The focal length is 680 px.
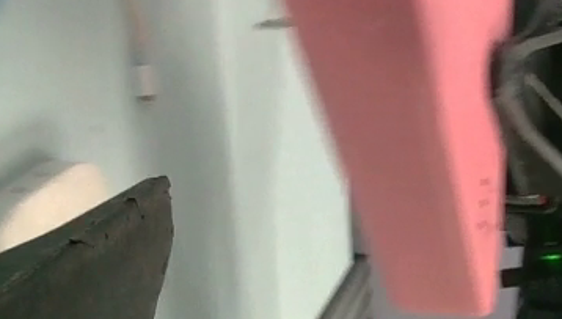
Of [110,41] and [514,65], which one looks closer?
[514,65]

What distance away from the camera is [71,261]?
106 millimetres

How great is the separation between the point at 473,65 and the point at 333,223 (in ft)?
1.565

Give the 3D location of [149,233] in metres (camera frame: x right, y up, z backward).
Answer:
(-0.025, -0.014, -0.140)

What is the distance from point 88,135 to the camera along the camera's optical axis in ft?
0.980

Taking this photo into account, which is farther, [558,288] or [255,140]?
[255,140]

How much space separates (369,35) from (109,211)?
60 millimetres

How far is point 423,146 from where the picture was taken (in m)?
0.154

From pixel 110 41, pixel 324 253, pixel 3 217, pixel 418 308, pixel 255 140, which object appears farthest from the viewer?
pixel 324 253

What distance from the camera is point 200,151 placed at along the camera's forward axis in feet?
1.275

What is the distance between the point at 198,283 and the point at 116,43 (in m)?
0.150

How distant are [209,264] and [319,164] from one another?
0.206 metres

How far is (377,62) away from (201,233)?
0.271 m

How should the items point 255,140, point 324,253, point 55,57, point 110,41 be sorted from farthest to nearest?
point 324,253 > point 255,140 > point 110,41 > point 55,57

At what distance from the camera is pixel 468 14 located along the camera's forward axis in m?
0.162

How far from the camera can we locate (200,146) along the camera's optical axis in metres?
0.388

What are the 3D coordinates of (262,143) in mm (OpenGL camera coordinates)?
(-11, 11, -470)

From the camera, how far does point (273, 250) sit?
0.499 m

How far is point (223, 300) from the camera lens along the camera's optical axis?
0.426 metres

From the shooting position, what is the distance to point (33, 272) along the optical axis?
0.100 metres

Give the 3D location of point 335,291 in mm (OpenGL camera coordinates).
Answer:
(55, -128, -669)

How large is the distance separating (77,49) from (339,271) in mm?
423
